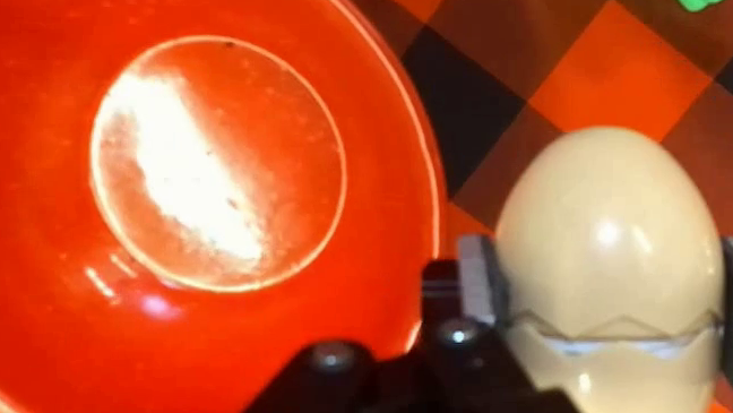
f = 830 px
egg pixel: (x=611, y=272)
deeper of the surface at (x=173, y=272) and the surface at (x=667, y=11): the surface at (x=173, y=272)
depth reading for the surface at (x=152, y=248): 29.3 cm
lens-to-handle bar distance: not in view
